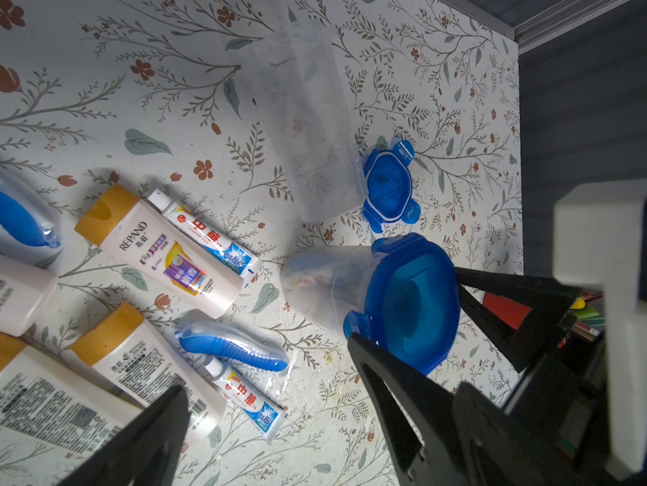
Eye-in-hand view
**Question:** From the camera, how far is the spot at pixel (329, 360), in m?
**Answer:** ~0.315 metres

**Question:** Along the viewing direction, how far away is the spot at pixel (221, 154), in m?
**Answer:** ~0.244 metres

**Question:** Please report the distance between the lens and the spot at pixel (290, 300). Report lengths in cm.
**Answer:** ~27.1 centimetres

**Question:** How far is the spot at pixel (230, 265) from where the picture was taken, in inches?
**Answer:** ~9.6 inches

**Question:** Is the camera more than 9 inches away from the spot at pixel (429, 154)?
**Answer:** yes

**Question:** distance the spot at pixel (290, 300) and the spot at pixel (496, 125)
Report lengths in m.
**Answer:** ~0.485 metres

